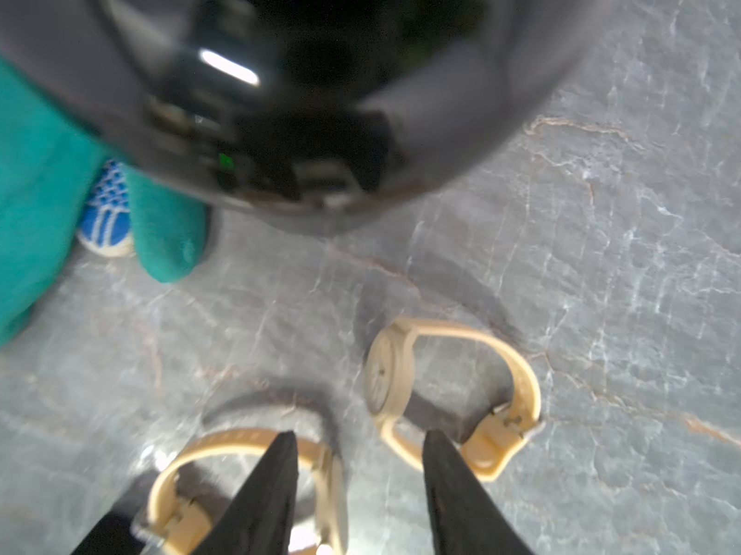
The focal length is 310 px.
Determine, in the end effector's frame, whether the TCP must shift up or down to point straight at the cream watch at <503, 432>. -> down
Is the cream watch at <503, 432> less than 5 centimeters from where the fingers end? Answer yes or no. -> no
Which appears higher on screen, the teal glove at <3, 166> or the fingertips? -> the teal glove at <3, 166>
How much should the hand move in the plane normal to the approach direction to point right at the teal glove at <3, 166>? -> left 12.3 centimeters, up 7.0 centimeters
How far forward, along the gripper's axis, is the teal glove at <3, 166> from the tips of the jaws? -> 5.1 centimeters
